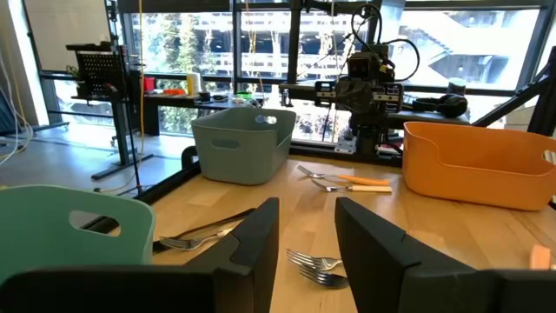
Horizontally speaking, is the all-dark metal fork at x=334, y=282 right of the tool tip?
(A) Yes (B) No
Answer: A
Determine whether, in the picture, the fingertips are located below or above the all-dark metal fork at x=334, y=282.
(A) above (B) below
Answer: A
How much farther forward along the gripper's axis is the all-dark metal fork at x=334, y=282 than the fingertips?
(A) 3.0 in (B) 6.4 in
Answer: B
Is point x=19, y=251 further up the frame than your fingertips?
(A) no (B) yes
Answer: A
